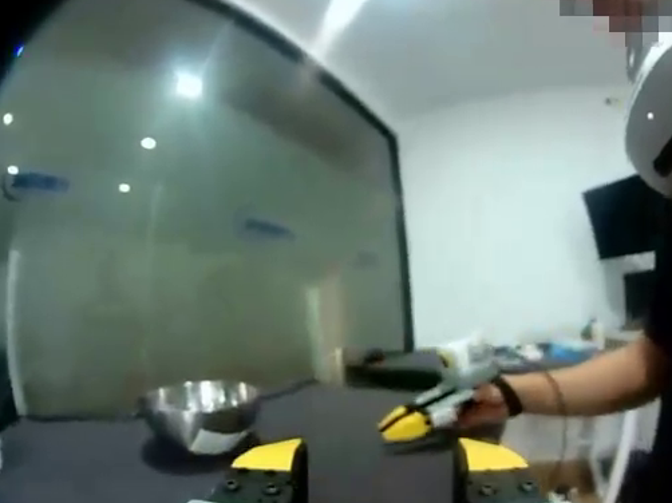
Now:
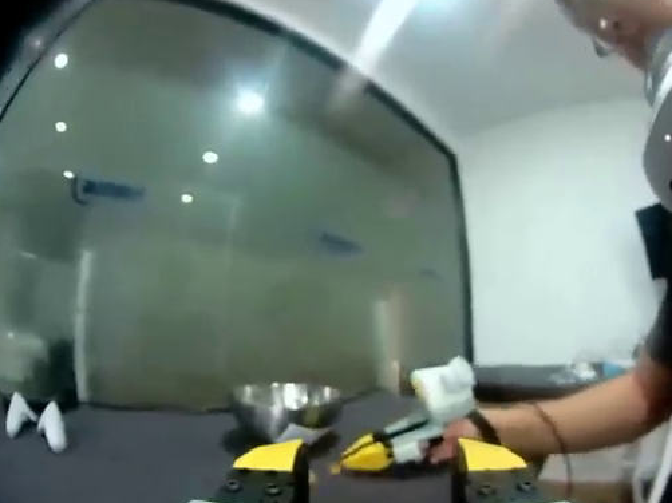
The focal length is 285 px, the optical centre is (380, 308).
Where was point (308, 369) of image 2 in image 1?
[242, 364]
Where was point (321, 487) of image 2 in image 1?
hidden
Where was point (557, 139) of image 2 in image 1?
[504, 123]
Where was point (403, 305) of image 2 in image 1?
[339, 291]
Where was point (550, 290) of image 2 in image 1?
[493, 273]
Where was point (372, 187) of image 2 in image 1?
[307, 170]
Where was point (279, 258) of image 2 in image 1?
[206, 247]
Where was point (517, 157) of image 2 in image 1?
[461, 140]
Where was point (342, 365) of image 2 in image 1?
[276, 357]
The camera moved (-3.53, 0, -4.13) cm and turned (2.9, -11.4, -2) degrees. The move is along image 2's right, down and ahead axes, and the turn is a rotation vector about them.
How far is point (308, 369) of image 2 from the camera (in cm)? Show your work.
Match in image 1: (242, 364)
Lens distortion: too large to triangulate
Depth ≈ 91.2 cm
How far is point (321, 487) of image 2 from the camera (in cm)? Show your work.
Match in image 1: hidden, so can't triangulate
Depth ≈ 29.1 cm
